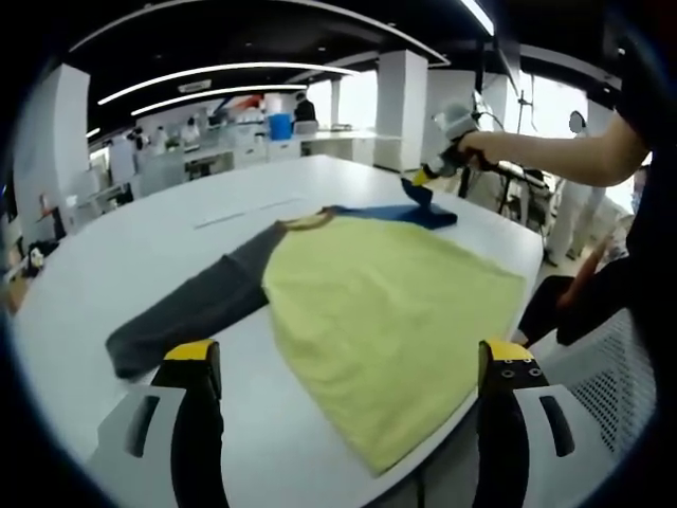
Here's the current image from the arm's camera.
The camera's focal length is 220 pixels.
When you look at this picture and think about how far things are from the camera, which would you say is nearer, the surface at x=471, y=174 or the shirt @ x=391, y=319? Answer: The shirt @ x=391, y=319
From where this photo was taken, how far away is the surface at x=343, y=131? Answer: Around 13 ft
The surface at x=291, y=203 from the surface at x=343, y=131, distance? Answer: Around 14 ft
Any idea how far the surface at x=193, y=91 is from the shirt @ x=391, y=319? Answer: Around 24 ft
